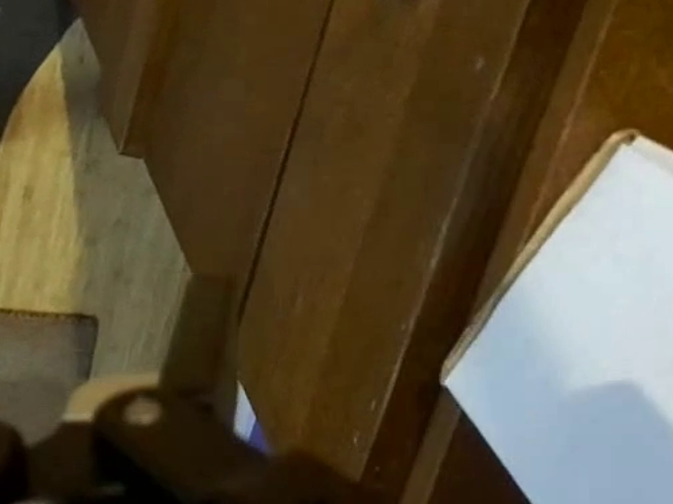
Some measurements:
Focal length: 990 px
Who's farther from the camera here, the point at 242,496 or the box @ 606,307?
That's the box @ 606,307.

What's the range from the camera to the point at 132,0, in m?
The depth is 0.678 metres.

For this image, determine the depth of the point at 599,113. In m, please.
Approximately 0.255 metres.

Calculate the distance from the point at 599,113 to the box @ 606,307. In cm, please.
Approximately 5.2 centimetres.

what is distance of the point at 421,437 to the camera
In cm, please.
I'd estimate 29.4 centimetres.

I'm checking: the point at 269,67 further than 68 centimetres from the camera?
no

